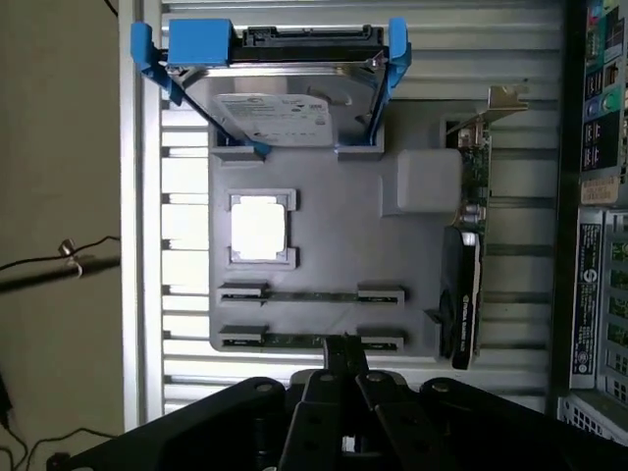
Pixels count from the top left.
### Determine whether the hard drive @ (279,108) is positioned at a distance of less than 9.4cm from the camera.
no

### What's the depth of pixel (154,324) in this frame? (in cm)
Estimated at 33.7cm.

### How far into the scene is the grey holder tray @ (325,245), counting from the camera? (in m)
Somewhere near 0.314m.

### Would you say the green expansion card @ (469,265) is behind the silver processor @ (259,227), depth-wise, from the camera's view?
no

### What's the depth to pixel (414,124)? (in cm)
Somewhere near 30.6cm.

